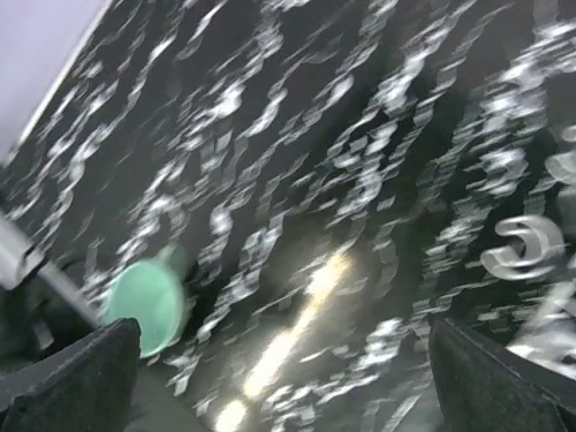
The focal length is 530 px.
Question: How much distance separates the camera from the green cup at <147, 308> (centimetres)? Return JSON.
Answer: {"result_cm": 54.6}

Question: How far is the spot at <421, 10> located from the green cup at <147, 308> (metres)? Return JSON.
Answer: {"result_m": 0.418}

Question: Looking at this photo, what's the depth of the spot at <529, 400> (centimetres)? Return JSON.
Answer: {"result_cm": 8.5}

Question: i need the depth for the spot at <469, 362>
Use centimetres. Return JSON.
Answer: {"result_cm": 11.4}

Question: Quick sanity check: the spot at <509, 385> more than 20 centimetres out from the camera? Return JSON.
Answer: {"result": false}

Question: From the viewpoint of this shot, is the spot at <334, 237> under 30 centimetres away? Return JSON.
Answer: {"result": false}

